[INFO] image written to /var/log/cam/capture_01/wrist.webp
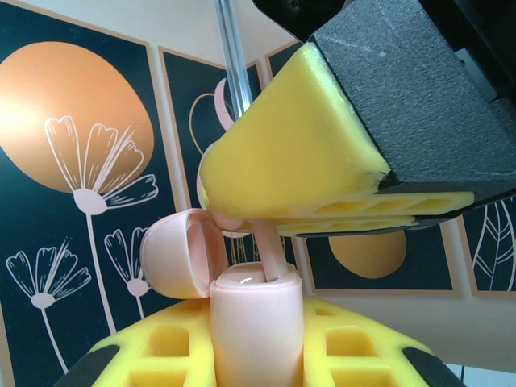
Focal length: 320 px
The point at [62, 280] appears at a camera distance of forty-eight centimetres.
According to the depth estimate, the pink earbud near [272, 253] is eight centimetres from the camera.
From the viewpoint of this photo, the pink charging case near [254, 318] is six centimetres away.
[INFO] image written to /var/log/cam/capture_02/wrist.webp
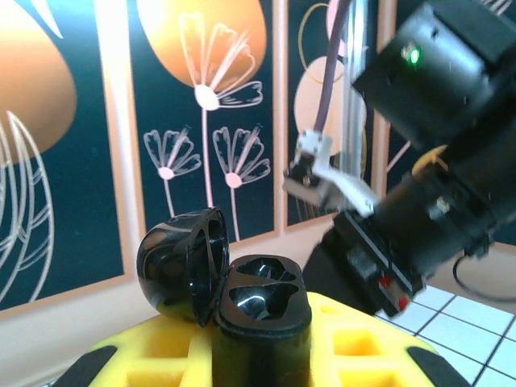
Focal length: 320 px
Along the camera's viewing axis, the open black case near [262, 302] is seven centimetres out.
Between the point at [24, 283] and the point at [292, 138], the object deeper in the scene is the point at [292, 138].
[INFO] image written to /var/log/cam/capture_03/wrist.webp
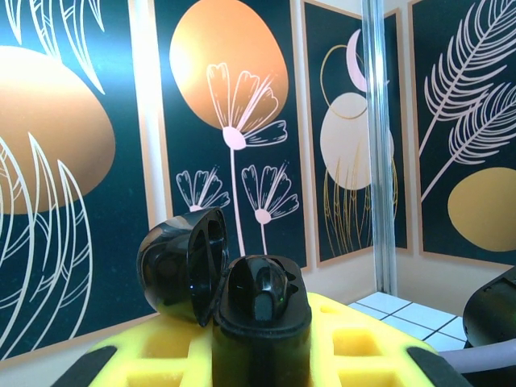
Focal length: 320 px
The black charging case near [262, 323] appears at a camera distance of six centimetres.
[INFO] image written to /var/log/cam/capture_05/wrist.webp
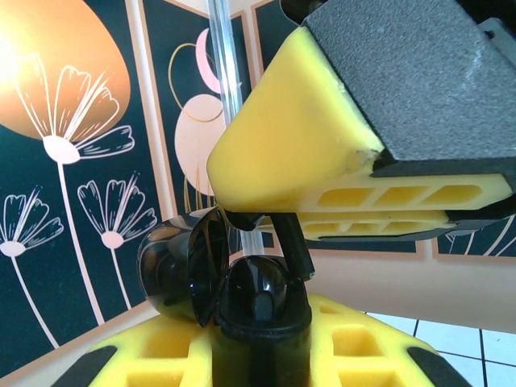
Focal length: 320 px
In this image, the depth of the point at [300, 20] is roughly fourteen centimetres.
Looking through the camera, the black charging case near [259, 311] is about seven centimetres away.
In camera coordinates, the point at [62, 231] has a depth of fifty centimetres.
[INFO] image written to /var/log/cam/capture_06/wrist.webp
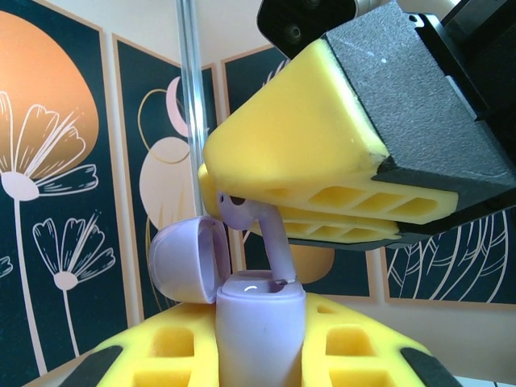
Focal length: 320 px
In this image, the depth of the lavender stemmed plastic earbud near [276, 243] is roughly eight centimetres.
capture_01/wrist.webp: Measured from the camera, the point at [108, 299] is fifty-two centimetres away.
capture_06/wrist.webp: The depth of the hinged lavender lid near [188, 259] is seven centimetres.
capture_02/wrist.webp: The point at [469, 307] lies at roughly sixty-two centimetres from the camera.
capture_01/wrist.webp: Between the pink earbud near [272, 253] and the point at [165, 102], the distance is sixty-seven centimetres.
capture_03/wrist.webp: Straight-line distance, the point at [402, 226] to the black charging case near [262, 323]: eighty-eight centimetres.
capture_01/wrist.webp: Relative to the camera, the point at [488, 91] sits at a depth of seven centimetres.
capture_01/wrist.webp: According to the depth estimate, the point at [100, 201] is fifty-four centimetres from the camera.
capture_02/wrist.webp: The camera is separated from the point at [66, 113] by forty-five centimetres.
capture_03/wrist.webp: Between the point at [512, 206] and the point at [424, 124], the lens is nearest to the point at [512, 206].
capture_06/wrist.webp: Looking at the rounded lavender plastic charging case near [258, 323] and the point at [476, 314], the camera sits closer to the rounded lavender plastic charging case near [258, 323].
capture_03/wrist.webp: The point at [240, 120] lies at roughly sixty-four centimetres from the camera.
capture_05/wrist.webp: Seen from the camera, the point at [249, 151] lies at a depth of seven centimetres.
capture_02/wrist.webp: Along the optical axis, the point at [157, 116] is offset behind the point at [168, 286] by forty-eight centimetres.
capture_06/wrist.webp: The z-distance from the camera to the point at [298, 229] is ten centimetres.
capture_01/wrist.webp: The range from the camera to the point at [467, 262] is sixty-one centimetres.
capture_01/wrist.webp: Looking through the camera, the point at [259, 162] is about seven centimetres away.
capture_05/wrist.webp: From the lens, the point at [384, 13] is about six centimetres away.
